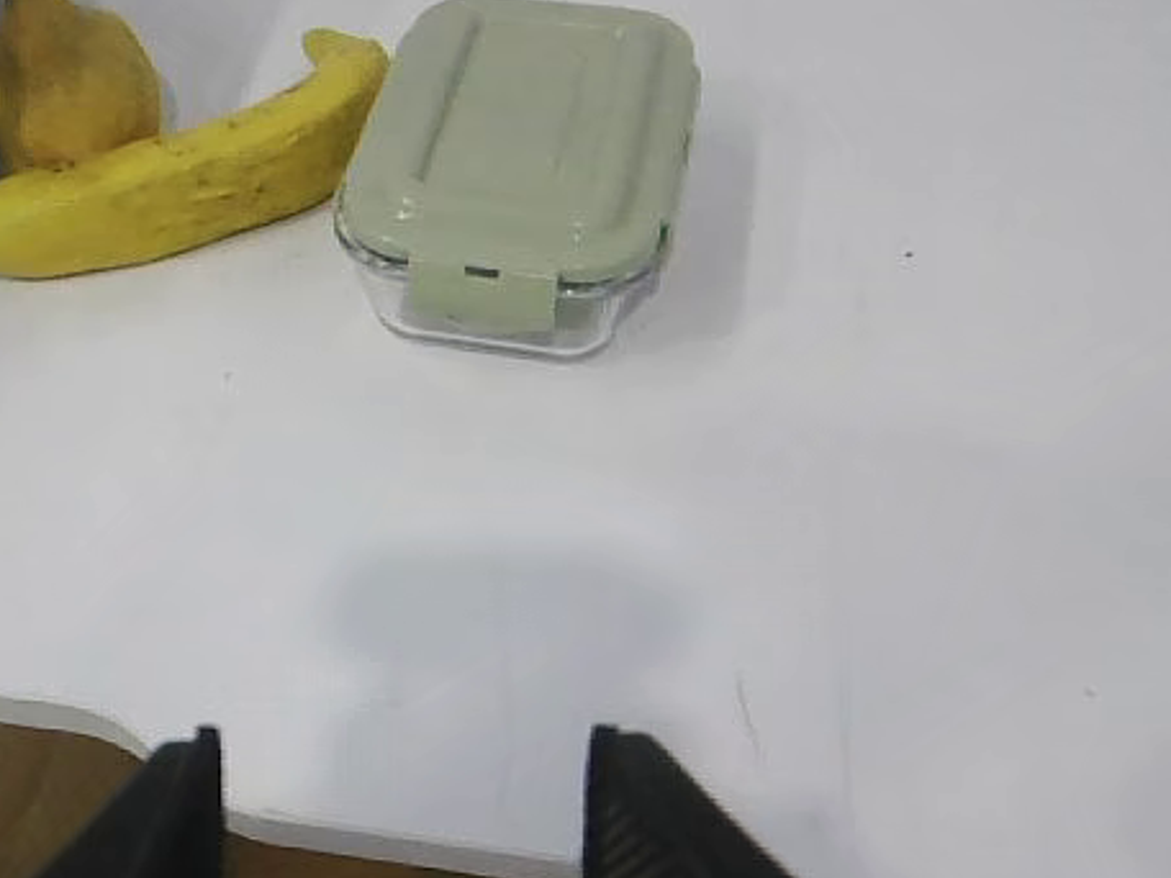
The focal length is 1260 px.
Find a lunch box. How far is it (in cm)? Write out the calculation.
Pixel: (530, 160)
Endpoints: (358, 144), (679, 201)
Size in the image = √((679 − 358)² + (201 − 144)²) = 326 px
True size ≈ 10.0 cm
Depth = focal length × true size ÷ size in the image = 1260 × 10.0 ÷ 326 = 38.7 cm
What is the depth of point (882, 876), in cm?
31.4
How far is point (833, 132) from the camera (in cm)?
48.7
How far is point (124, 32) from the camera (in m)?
0.451
